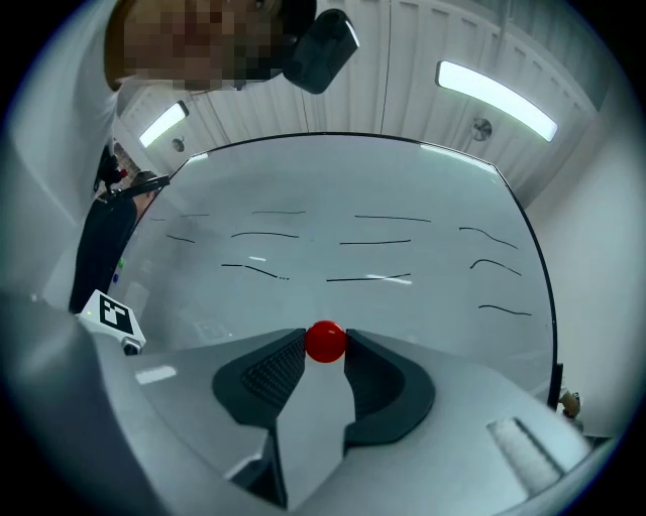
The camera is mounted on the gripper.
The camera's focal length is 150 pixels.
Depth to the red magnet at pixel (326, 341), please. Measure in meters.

about 0.098 meters

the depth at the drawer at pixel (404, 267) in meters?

can't see any drawer

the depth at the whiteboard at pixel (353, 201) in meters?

about 0.240 meters

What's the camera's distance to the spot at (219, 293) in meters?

about 0.174 meters

